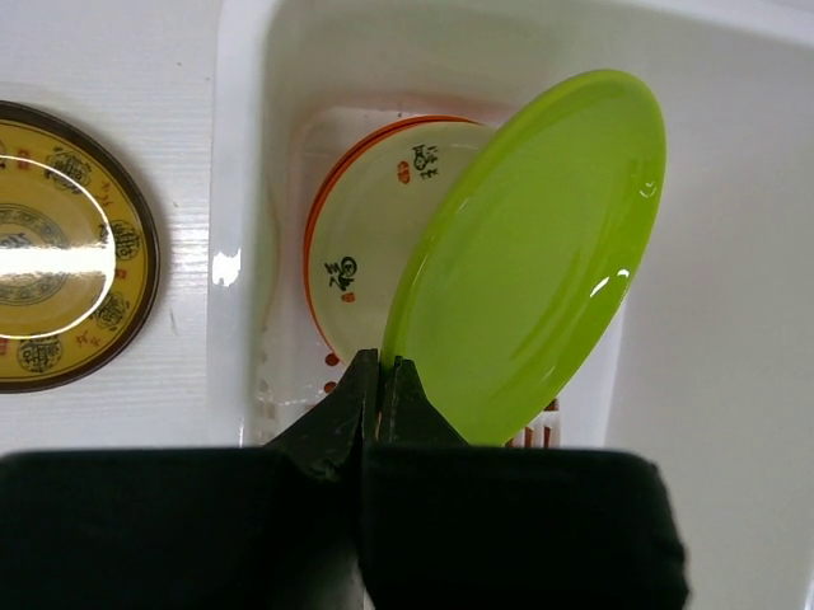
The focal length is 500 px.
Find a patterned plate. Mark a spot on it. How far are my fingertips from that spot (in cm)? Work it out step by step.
Where the fingertips would meet: pixel (386, 365), depth ≈ 14.9 cm
Patterned plate: pixel (78, 228), depth ≈ 27.1 cm
Ahead = object depth − fingertip depth = 27.1 − 14.9 = 12.2 cm
Right of the fingertips ≈ -17.4 cm
Down from the fingertips ≈ -6.1 cm
Distance = √(ahead² + right² + down²) = √(12.2² + (-17.4)² + (-6.1)²) = 22.1 cm
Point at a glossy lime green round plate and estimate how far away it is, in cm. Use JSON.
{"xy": [518, 273], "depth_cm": 17.7}
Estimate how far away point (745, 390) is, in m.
0.283
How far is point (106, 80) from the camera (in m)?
0.264
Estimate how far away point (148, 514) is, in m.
0.032
